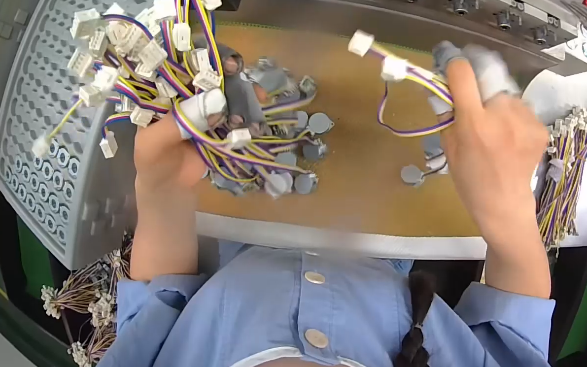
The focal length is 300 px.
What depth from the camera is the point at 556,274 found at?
0.68 meters

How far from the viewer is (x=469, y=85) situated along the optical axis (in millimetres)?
158

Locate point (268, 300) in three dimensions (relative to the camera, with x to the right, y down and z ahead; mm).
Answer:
(-22, 92, 226)

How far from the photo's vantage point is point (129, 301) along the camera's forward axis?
0.834 feet

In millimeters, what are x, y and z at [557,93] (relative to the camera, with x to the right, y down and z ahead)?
(487, -159, 384)

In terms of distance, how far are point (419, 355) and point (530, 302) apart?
153 mm

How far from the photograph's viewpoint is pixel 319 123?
34.2 cm

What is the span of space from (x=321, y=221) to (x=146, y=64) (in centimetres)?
28.0

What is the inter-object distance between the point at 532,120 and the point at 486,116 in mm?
37

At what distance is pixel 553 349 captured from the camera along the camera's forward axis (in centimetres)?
62.9

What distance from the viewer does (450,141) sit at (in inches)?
7.20

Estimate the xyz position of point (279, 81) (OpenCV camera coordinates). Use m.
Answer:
(-0.015, -0.094, 0.270)

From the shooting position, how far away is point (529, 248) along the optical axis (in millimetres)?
201

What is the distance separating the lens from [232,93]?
0.16 metres

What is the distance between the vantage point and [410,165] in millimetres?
340
